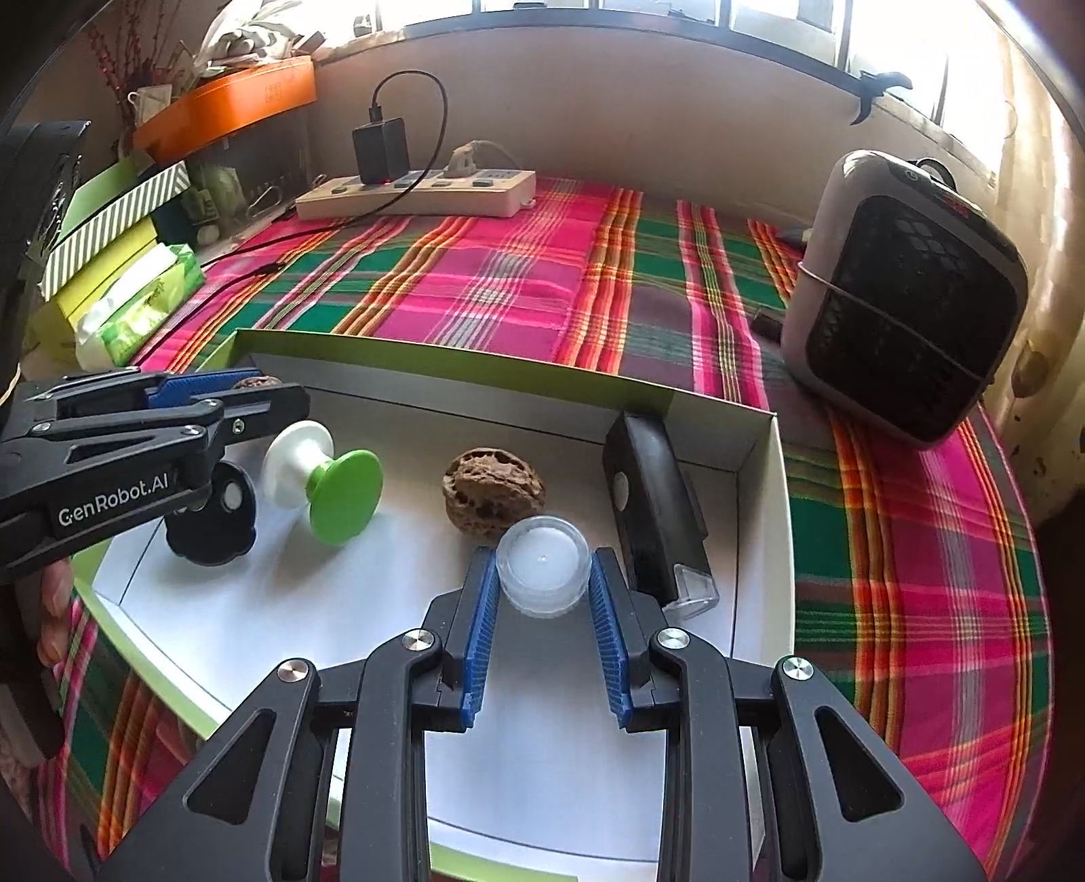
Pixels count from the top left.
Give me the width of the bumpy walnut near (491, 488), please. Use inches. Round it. 1in
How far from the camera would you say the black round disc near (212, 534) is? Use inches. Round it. 4in
